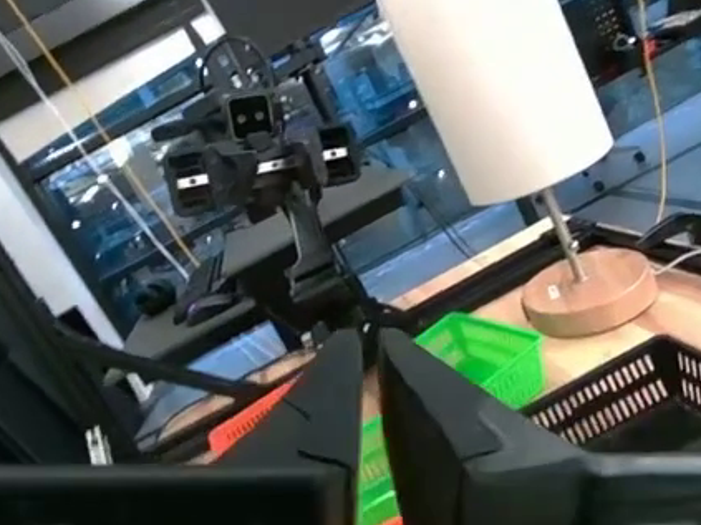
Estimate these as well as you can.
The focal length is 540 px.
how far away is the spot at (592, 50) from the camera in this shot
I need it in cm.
238.3 cm.
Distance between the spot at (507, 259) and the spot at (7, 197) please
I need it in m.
3.515 m.
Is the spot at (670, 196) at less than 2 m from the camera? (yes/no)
No.
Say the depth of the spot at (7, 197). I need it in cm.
332.3 cm.
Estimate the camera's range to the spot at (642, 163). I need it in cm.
358.5 cm.
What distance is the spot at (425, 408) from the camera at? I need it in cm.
7.2 cm.
